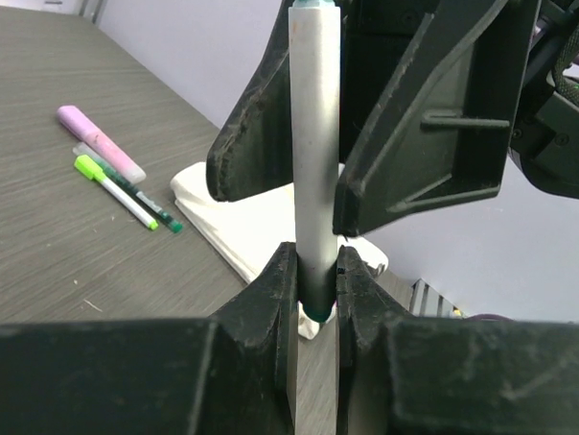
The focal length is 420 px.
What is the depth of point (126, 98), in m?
0.57
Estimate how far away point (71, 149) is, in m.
0.43
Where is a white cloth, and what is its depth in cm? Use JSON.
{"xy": [246, 226], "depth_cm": 46.7}
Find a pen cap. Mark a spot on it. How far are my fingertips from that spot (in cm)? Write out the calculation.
Where the fingertips would meet: pixel (315, 257), depth ≈ 14.9 cm
Pen cap: pixel (72, 117), depth ≈ 44.6 cm
Ahead = object depth - fingertip depth = 44.6 - 14.9 = 29.7 cm
Right of the fingertips ≈ -26.9 cm
Down from the fingertips ≈ -11.5 cm
Distance = sqrt(ahead^2 + right^2 + down^2) = sqrt(29.7^2 + (-26.9)^2 + (-11.5)^2) = 41.7 cm
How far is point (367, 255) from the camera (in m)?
0.57
